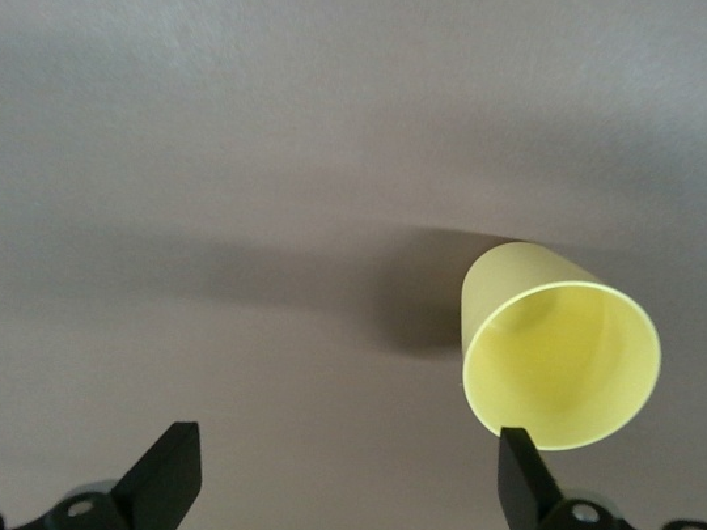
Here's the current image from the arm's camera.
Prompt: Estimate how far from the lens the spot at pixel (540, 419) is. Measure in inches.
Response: 8.3 inches from the camera.

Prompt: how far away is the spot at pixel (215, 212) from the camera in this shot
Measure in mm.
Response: It's 267 millimeters away.

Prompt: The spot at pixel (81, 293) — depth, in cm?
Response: Somewhere near 28.8 centimeters.

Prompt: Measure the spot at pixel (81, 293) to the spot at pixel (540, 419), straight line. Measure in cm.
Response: I get 24.7 centimeters.

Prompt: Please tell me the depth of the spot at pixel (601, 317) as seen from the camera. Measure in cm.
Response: Around 23.2 centimeters.

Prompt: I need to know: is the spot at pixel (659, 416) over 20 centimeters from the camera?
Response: Yes

